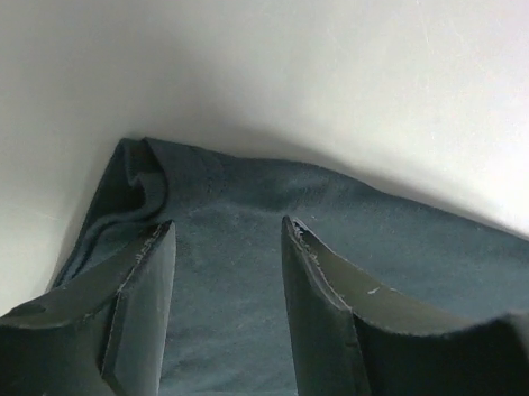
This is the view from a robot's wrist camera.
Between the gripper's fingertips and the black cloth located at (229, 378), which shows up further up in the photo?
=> the gripper's fingertips
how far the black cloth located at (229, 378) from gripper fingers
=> approx. 0.110 m
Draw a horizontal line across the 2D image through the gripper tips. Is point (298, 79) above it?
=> yes
